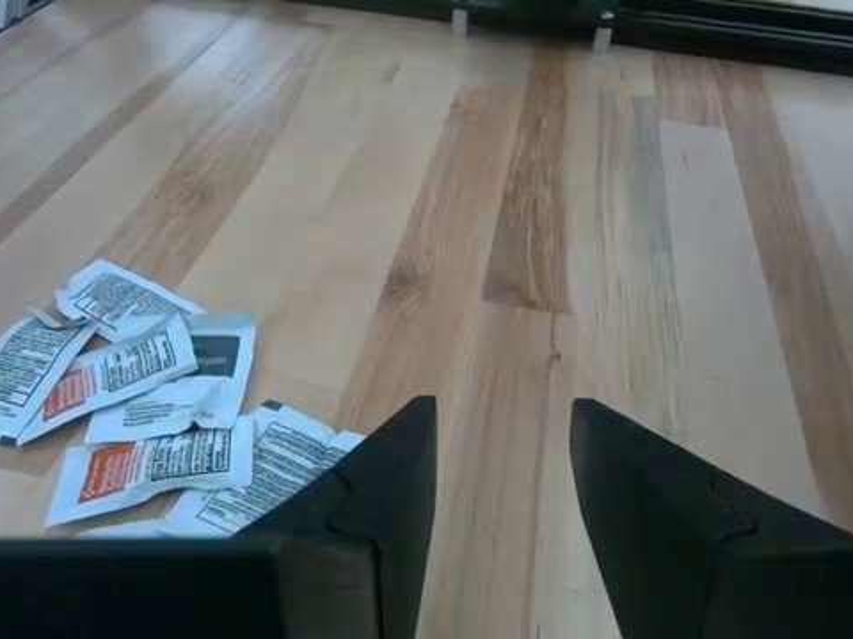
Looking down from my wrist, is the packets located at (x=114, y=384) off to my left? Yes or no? yes
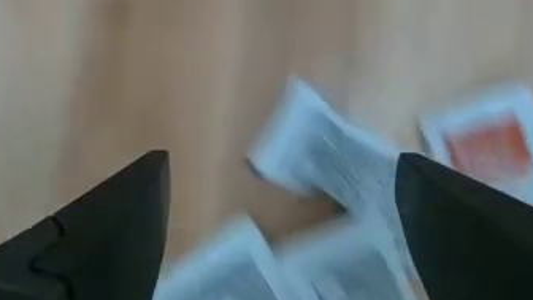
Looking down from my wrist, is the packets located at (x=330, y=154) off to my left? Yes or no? no
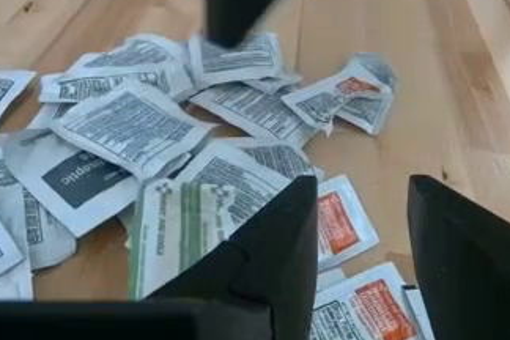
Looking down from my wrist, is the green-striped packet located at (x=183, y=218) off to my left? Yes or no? yes
